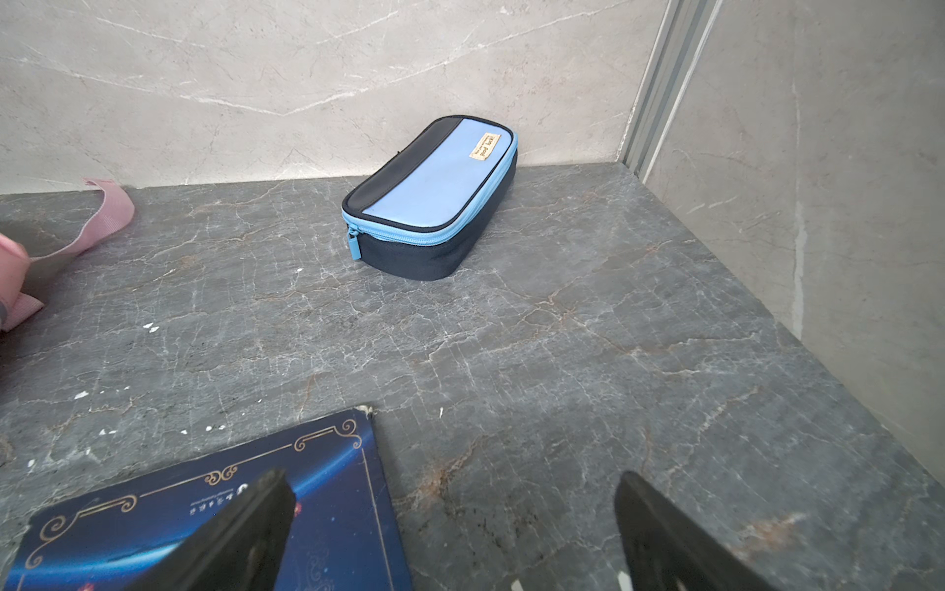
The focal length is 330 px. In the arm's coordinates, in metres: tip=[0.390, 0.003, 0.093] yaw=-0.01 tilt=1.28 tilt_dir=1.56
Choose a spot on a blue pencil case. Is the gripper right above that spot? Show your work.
Blue pencil case: at (434, 200)
Where the gripper would land: (449, 554)
Error right in the image ≈ -0.013 m
Error up in the image ≈ 0.224 m
Image right, in the arm's axes = (cos(yaw), sin(yaw)) = (cos(-0.01), sin(-0.01)) = (1.000, -0.010)
Image up, in the arm's axes = (-sin(yaw), cos(yaw)) = (0.010, 1.000)
Move = error right * image right + error up * image up = -0.013 * (1.000, -0.010) + 0.224 * (0.010, 1.000) = (-0.011, 0.224) m
Goal = tip + move = (0.390, 0.003) + (-0.011, 0.224) = (0.379, 0.227) m
Distance to move = sqrt((-0.011)^2 + 0.224^2) = 0.224 m
Lined up (within 0.02 m)? 0.224 >= 0.02, so no
